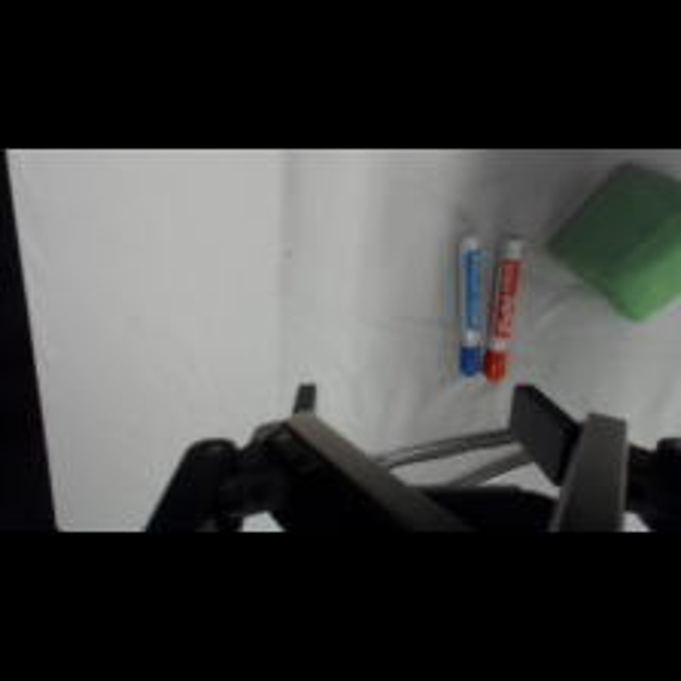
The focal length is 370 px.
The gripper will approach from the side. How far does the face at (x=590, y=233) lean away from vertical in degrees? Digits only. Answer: 45
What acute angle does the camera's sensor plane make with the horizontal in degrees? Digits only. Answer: 19
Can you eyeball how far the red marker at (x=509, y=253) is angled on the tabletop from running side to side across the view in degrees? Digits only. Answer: 88
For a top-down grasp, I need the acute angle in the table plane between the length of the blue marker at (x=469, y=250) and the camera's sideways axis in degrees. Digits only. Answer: 86
